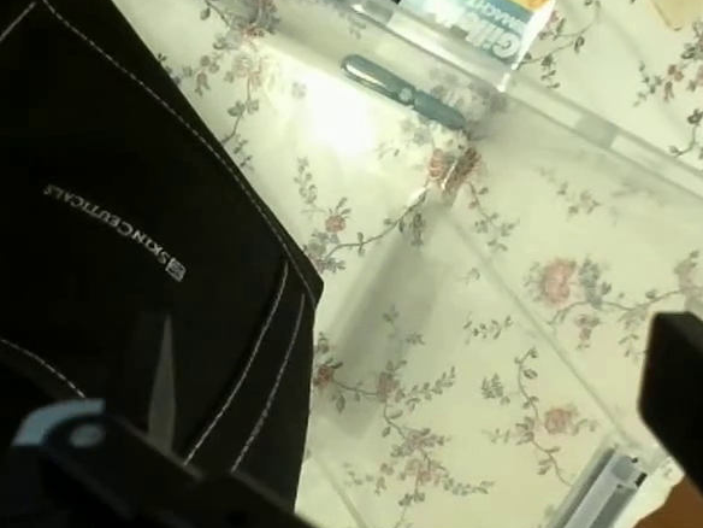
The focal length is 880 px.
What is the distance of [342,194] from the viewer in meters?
0.640

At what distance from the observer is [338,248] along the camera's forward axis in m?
0.652

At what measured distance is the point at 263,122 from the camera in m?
0.609

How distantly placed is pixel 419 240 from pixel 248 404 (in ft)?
0.812

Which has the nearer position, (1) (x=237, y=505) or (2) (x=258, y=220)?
(1) (x=237, y=505)

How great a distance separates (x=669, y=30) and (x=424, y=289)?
245 mm

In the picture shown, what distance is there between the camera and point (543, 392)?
71.7 centimetres

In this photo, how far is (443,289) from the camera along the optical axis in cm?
67.7

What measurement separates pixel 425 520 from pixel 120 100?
416mm

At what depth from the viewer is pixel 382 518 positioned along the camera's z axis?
70.6 centimetres

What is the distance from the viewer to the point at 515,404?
71.4 cm

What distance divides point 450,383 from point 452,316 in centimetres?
5.5

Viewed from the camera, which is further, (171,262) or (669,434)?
(171,262)

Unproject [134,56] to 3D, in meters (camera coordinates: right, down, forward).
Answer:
(-0.130, -0.124, 0.513)

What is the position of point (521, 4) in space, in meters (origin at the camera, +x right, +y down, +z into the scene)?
(0.106, -0.165, 0.572)

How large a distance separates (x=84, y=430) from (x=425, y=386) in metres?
0.593

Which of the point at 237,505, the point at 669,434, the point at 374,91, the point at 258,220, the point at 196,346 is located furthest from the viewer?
the point at 374,91

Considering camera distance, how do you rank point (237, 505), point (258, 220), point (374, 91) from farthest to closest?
point (374, 91), point (258, 220), point (237, 505)

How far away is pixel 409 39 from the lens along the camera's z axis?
0.335m

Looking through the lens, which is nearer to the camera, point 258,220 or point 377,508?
point 258,220

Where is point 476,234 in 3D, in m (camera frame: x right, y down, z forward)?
(0.090, -0.022, 0.668)

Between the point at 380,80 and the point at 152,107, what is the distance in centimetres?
17.4

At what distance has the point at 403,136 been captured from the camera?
635 millimetres
